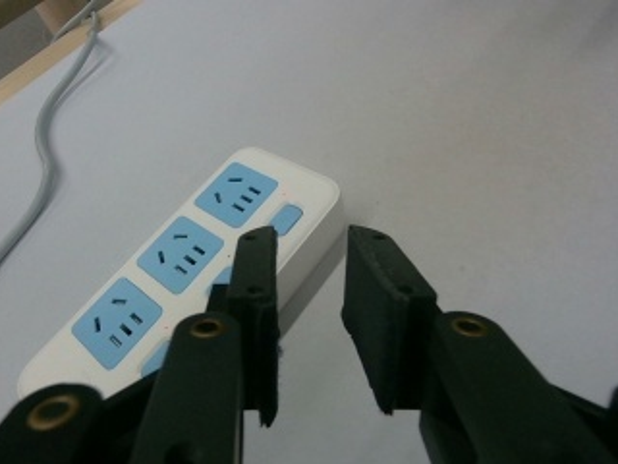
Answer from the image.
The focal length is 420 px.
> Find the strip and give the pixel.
(178, 261)
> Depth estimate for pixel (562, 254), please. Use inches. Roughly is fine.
8
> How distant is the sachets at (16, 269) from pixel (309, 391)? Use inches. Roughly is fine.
No sachets visible
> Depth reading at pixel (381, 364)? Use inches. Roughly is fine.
3
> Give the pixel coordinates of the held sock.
Not in this picture
